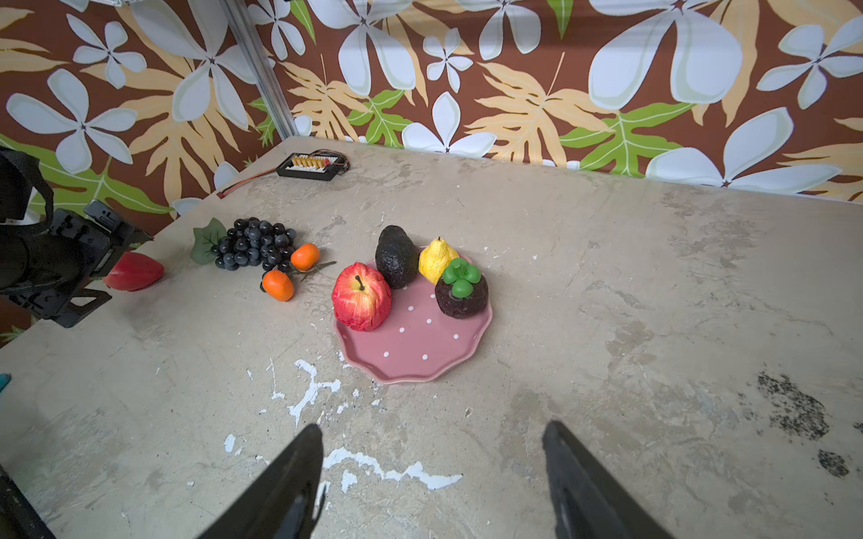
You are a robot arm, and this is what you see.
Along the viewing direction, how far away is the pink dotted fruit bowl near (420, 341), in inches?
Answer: 14.2 inches.
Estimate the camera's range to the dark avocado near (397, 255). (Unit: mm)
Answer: 384 millimetres.
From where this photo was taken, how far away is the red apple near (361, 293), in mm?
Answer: 335 millimetres.
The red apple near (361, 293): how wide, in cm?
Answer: 6.9 centimetres.
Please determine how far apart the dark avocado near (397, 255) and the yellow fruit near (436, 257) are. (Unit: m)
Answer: 0.050 metres.
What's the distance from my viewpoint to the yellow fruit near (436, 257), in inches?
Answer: 14.9 inches.
